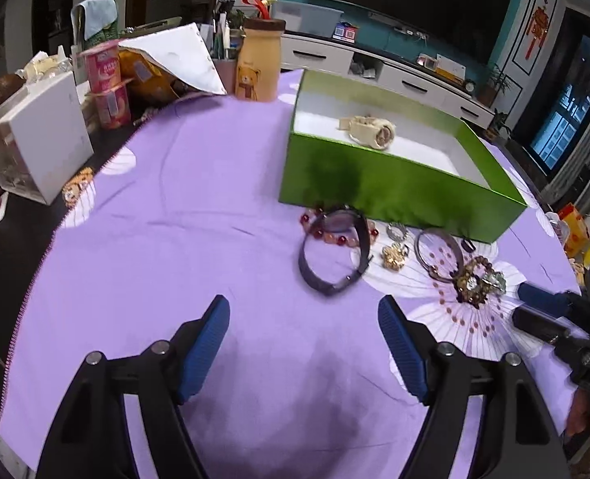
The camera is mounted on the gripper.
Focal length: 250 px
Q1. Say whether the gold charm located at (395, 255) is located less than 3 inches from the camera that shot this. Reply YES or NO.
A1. NO

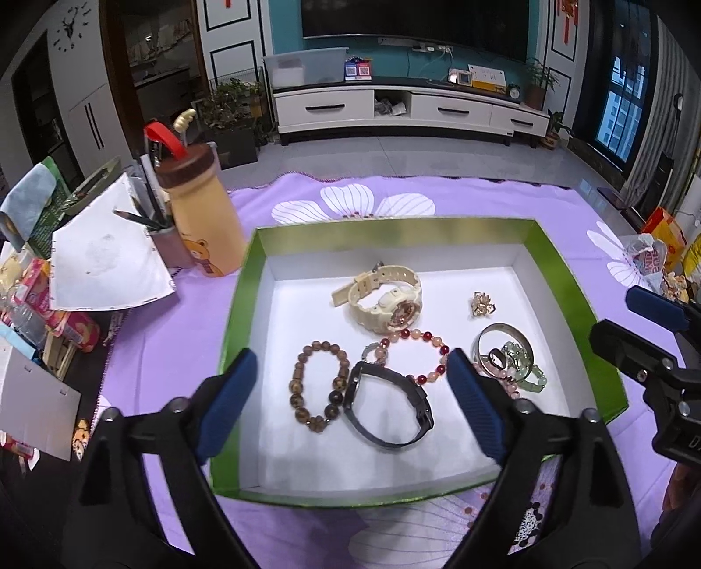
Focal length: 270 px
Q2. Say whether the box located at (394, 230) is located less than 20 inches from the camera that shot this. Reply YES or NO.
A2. YES

